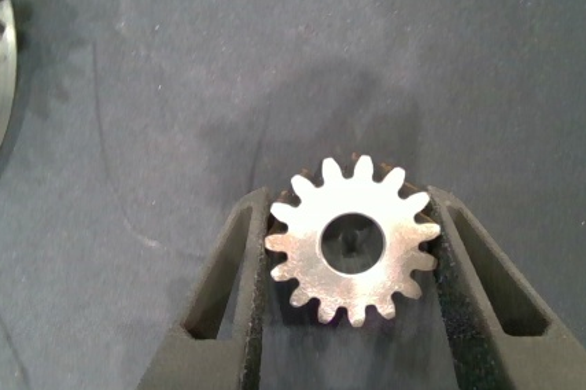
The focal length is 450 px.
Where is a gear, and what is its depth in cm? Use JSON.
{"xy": [354, 201], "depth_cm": 10.4}
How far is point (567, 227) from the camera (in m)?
0.126
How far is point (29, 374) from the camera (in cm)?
14.1
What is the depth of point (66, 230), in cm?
13.1
